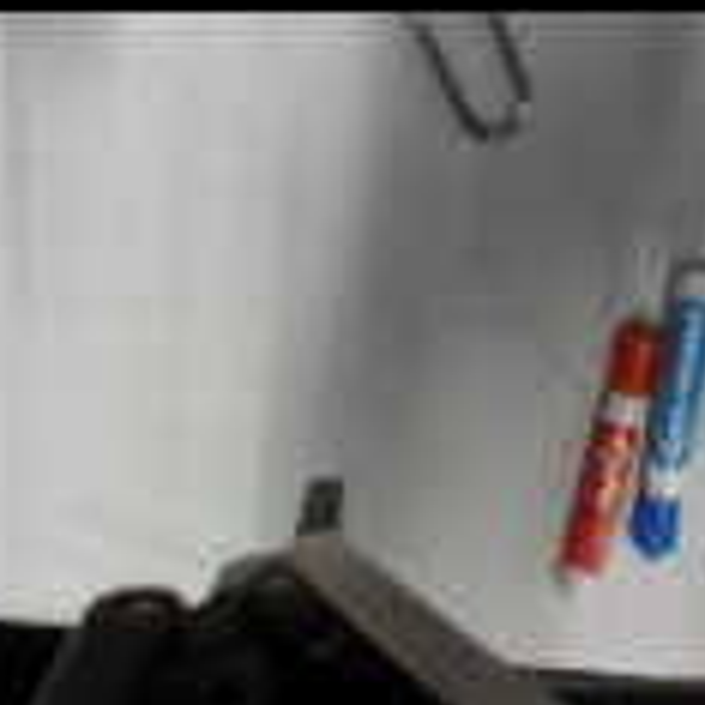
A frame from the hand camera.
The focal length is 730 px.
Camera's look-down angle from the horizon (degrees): 77°
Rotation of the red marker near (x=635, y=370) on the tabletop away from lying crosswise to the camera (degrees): 81°
